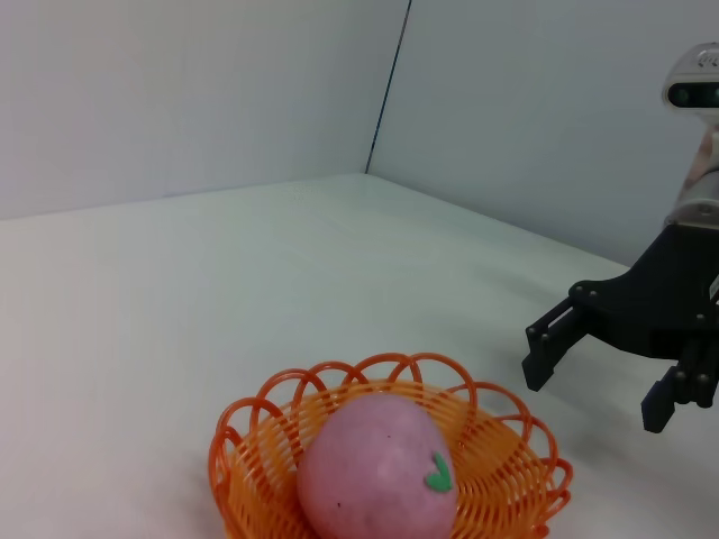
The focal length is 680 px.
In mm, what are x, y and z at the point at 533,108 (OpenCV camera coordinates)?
(207, -188, 787)

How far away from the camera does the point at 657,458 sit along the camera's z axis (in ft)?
1.273

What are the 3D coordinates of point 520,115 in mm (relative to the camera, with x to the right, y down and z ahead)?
(195, -183, 796)

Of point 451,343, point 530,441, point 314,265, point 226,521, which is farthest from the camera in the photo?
point 314,265

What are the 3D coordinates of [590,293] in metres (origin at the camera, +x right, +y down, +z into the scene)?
(0.131, 0.012, 0.378)

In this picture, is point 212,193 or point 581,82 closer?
point 212,193

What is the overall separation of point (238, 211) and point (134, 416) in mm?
338

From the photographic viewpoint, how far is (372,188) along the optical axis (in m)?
0.838

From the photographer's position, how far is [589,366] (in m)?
0.485

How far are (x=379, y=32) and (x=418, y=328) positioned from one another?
1.466 feet

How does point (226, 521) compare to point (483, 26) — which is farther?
point (483, 26)

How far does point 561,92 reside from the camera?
77.0cm

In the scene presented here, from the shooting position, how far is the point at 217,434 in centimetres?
24.8

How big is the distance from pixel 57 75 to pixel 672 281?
1.346 ft

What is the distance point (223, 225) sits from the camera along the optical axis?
58.3 cm

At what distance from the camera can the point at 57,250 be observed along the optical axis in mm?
459

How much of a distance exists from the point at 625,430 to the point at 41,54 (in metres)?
0.440

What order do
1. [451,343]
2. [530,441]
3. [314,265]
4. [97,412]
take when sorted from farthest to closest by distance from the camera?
[314,265], [451,343], [530,441], [97,412]

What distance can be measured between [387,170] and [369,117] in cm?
7.5

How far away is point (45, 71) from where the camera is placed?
0.464m

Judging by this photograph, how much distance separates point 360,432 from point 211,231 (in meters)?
0.346

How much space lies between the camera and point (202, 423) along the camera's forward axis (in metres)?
0.320

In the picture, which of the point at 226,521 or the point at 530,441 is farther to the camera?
the point at 530,441
